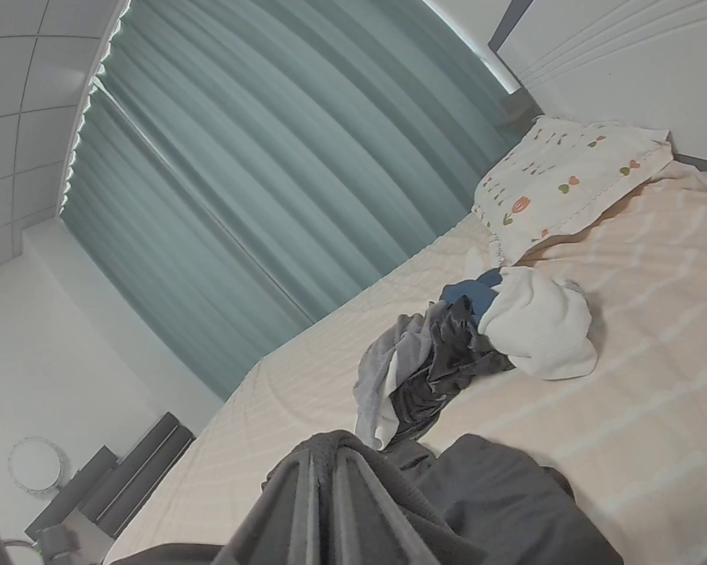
Query: Camera-wise, the surface at <383, 103> or the surface at <461, 266>, which is closer?
Result: the surface at <461, 266>
Query: Which object has the greater depth, the surface at <474, 217> or the surface at <300, 303>?
Result: the surface at <300, 303>
Query: The surface at <461, 266> from the surface at <282, 21>, distance? Give it in meters.
Result: 1.54 m
Query: does the camera sit more than 0.79 m from the surface at <282, 21>
Result: yes
Query: Does the gap between the lens and the surface at <121, 234> exceed 4.6 m?
Result: no
